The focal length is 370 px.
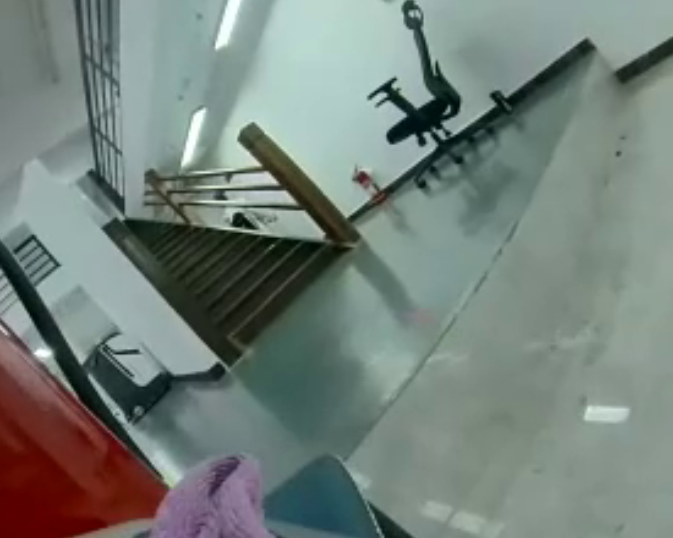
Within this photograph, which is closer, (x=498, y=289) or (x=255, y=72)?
(x=498, y=289)

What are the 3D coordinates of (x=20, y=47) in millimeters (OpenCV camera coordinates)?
(-4422, -3747, 4076)

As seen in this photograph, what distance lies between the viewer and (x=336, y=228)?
2886 mm

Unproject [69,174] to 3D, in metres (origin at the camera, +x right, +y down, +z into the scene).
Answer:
(-4.811, -2.015, 5.784)

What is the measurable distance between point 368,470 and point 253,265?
8.835ft

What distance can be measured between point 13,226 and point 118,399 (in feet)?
15.269

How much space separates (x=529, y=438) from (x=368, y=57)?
3.193m

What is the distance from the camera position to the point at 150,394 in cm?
367.3

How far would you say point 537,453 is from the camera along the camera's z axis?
0.660 meters

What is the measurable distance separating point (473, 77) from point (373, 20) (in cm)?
87.6

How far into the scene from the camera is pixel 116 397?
358.8 cm

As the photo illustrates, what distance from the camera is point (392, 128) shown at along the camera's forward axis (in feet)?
8.917

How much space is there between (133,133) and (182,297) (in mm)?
2675

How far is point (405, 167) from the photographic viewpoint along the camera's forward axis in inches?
142.71

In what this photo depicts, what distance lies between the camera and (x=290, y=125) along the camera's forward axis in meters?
4.060

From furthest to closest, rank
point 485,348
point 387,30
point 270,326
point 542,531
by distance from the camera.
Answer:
point 387,30, point 270,326, point 485,348, point 542,531

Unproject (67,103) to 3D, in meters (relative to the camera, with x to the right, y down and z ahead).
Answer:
(-4.669, -3.349, 5.550)

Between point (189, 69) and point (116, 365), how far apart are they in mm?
3420

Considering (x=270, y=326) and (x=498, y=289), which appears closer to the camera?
(x=498, y=289)

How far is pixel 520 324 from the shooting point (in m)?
0.856

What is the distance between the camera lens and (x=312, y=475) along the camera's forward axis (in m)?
0.375

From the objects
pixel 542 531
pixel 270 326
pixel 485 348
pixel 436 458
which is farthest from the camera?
pixel 270 326
